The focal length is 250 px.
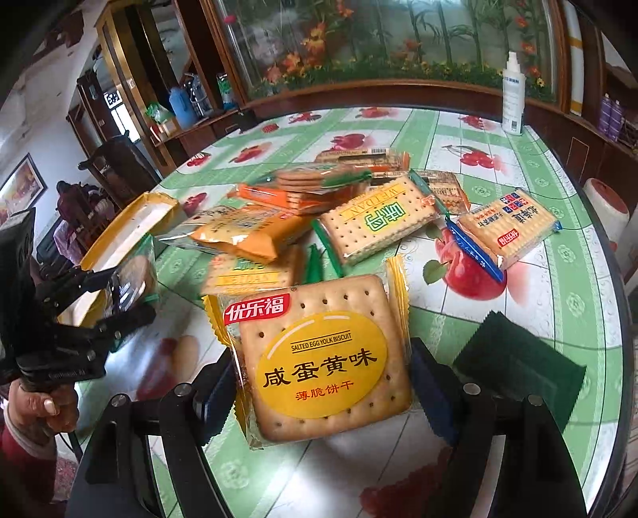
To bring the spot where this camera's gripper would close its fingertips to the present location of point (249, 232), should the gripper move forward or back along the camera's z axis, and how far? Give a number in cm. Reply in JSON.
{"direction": "forward", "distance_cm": 4.1}

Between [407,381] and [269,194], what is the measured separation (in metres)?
0.20

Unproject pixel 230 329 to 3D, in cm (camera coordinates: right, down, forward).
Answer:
(-4.1, 2.4, 9.9)

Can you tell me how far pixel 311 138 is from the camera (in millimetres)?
408

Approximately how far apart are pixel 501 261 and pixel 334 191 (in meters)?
0.14

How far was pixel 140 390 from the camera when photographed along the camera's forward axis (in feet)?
0.52

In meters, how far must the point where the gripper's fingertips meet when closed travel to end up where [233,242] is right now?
0.10

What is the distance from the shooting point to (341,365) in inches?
3.76

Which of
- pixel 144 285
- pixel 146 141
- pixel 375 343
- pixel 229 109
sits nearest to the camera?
pixel 375 343

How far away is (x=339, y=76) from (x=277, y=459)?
4.649ft

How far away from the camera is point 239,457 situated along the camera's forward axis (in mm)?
117

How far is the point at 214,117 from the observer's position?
126.4 centimetres

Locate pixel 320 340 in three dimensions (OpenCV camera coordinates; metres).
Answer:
(-0.002, 0.027, 0.099)

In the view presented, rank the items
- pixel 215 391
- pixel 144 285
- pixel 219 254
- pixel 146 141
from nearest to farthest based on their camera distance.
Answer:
1. pixel 215 391
2. pixel 144 285
3. pixel 219 254
4. pixel 146 141

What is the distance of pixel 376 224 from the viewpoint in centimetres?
18.3

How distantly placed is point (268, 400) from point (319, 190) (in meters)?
0.16

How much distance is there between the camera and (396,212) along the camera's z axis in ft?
0.60

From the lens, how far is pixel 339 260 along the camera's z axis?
0.19m

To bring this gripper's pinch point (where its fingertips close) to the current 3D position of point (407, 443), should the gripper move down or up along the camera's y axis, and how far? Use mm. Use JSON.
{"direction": "down", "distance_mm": 57}

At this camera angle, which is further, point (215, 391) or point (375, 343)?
point (375, 343)

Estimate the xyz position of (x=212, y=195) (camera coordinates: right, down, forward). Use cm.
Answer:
(-18.1, -12.7, 35.0)

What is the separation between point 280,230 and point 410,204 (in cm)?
10.4

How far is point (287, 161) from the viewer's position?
1.168 feet

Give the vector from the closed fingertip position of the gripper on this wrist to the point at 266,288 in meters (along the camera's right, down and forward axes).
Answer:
(-0.045, -0.026, 0.048)

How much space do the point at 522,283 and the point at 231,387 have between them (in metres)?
0.20

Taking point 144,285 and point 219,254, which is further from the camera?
point 219,254

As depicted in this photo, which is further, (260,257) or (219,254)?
(219,254)
